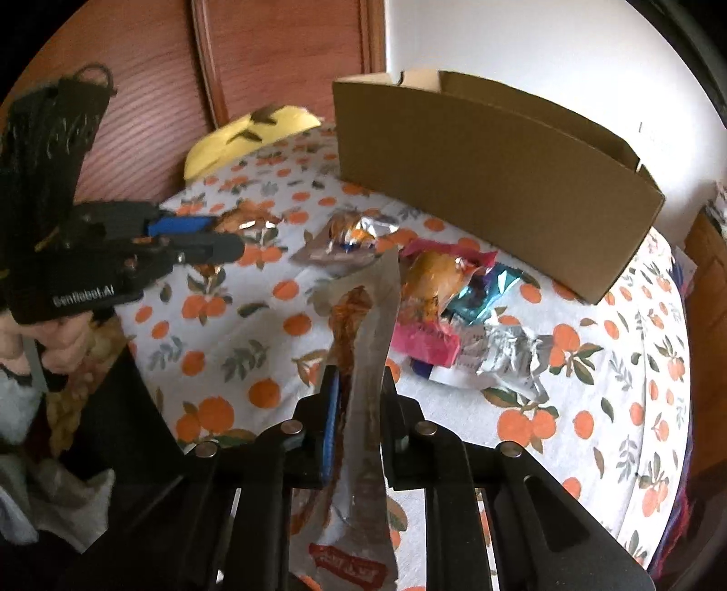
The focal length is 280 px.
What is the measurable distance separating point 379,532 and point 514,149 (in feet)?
0.755

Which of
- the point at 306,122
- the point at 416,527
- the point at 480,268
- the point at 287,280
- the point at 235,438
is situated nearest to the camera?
the point at 416,527

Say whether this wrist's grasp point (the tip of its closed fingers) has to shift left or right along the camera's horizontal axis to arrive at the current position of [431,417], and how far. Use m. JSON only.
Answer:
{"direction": "right", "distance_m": 0.041}

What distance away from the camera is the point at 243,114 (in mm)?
651

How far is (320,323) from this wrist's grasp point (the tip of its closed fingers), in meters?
0.066

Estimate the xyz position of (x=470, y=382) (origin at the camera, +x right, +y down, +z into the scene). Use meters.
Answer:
(0.065, 0.046, 0.146)

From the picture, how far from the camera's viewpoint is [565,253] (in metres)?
0.177

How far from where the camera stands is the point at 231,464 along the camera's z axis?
6.4 centimetres

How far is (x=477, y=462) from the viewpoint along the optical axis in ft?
0.210

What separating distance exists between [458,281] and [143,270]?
17.6 cm

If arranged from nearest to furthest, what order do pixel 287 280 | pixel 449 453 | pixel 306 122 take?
1. pixel 449 453
2. pixel 287 280
3. pixel 306 122

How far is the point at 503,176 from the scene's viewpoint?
0.177 meters

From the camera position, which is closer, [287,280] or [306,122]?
[287,280]

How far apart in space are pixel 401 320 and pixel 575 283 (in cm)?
16.6

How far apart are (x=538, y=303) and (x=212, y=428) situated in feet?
0.814

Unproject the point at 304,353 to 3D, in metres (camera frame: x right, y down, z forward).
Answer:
(-0.033, 0.033, 0.173)

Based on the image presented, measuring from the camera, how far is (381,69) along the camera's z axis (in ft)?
5.148

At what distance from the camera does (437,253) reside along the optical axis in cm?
17.9

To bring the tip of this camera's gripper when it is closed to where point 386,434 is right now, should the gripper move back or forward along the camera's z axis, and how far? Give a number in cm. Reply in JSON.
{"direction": "back", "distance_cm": 5.1}

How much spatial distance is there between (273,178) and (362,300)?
10.49 inches

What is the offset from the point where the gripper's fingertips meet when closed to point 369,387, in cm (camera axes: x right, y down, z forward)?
(0.4, -0.4, -2.8)

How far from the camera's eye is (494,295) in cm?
17.6

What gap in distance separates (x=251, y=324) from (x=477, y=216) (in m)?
0.203

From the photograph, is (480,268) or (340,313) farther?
(480,268)

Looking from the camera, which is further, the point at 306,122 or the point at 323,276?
the point at 306,122

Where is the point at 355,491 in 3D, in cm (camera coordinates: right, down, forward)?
(0.0, 6.5, 8.0)

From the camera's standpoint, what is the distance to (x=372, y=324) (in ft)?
0.393
